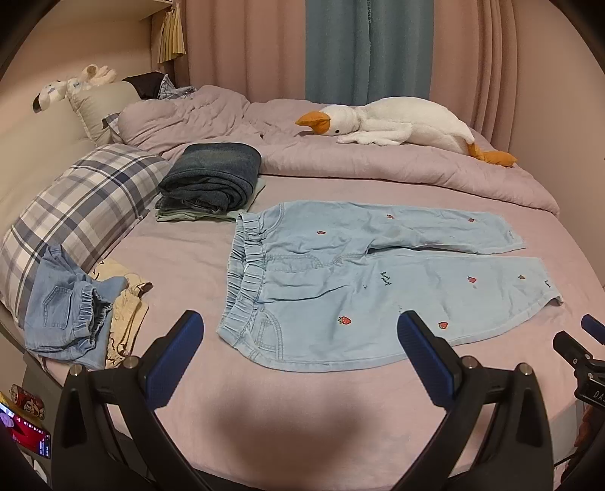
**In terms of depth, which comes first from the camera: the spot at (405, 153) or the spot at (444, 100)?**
the spot at (405, 153)

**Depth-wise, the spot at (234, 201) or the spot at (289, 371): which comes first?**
the spot at (289, 371)

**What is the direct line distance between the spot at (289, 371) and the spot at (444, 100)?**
1.590 meters

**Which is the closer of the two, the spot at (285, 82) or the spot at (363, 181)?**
the spot at (363, 181)

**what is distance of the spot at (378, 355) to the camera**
0.259 meters

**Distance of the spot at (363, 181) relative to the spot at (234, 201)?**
0.354 meters

